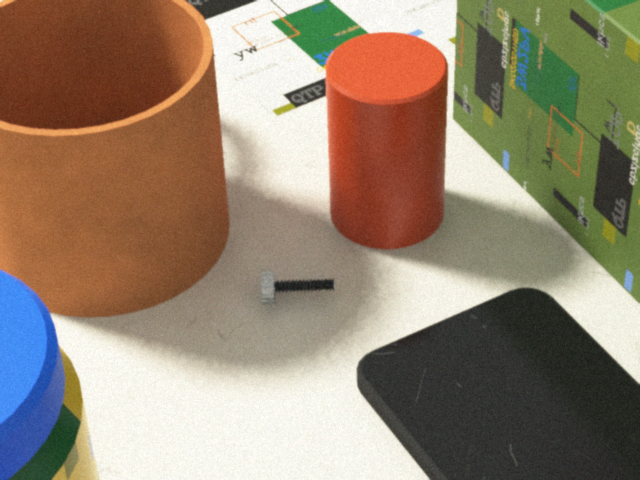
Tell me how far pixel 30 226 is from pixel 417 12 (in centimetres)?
22.9

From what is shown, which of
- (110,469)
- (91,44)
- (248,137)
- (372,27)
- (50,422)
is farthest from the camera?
(372,27)

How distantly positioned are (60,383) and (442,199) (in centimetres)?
24.9

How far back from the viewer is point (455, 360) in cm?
49.4

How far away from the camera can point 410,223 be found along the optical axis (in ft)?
1.768

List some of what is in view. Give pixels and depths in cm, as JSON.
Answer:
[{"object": "cylinder", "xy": [387, 138], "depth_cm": 51.2}]

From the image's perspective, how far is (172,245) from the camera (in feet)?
1.696

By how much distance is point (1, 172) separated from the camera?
491 millimetres

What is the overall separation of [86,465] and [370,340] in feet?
0.619

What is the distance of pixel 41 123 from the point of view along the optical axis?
567 millimetres

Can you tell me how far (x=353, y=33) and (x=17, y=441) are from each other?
0.371 metres

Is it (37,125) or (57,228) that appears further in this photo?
(37,125)

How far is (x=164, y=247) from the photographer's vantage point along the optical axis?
515 millimetres

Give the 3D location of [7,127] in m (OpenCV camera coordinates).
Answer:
(-0.097, -0.035, 0.476)

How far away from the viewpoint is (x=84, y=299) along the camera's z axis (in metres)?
0.520

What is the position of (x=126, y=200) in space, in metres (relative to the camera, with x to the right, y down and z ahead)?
(-0.063, -0.013, 0.494)

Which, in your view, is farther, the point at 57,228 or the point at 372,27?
the point at 372,27

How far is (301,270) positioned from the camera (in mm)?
540
